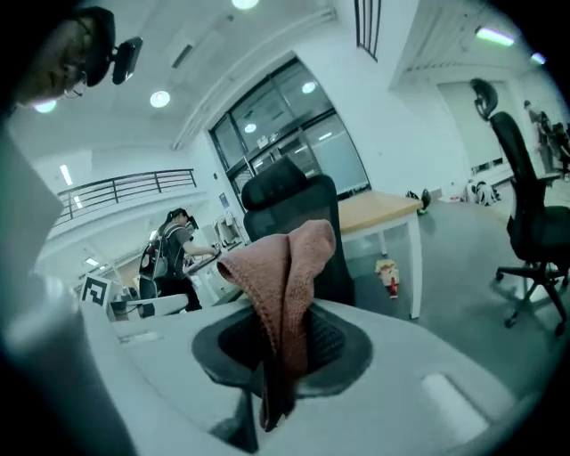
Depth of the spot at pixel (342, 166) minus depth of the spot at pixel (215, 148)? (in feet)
-2.7 feet
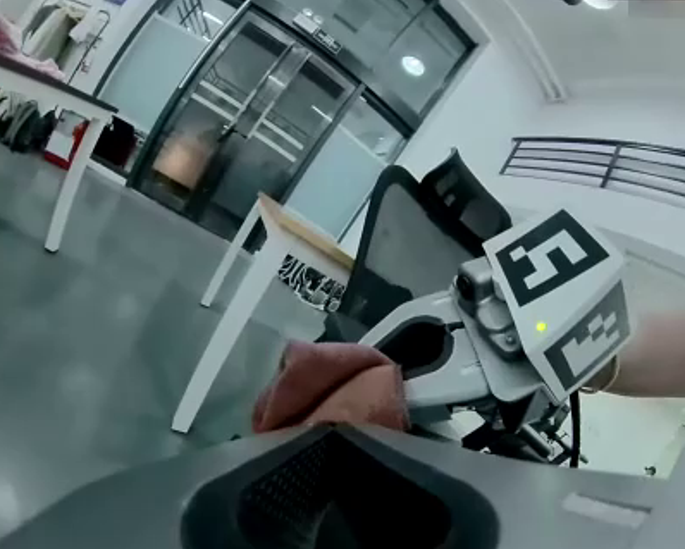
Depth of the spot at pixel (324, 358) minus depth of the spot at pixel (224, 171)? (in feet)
-7.9 feet
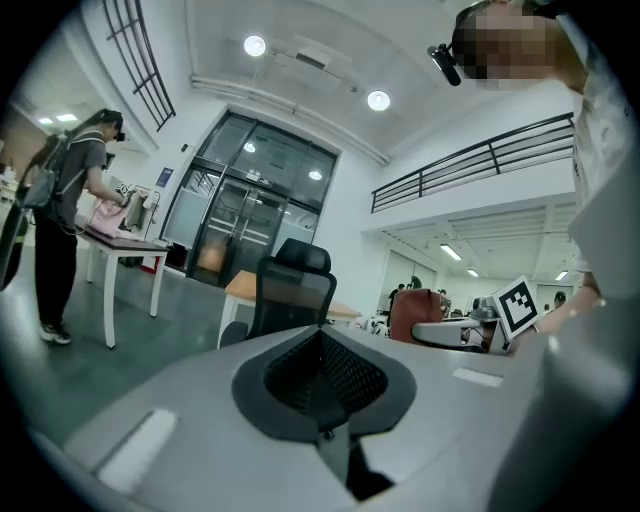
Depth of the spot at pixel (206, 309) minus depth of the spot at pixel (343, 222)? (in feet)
-6.0 feet
